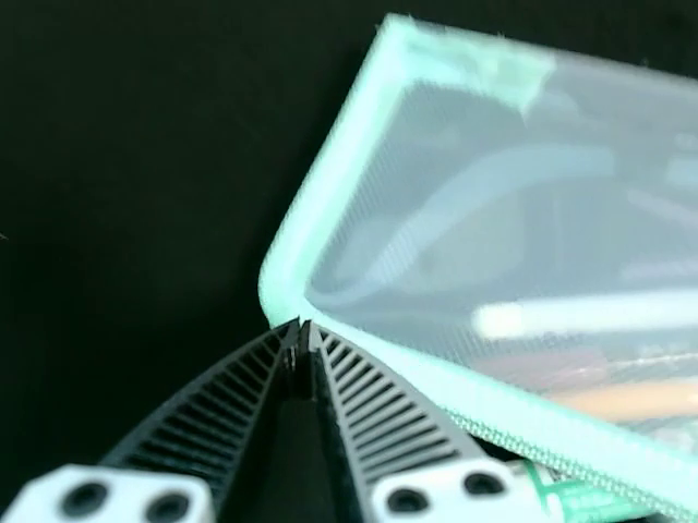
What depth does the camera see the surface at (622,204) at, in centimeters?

17.5 cm

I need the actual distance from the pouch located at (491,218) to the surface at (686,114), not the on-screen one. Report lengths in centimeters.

8.1 cm

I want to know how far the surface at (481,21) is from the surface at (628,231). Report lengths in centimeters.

9.6 cm

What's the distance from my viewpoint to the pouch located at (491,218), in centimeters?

16.9 cm

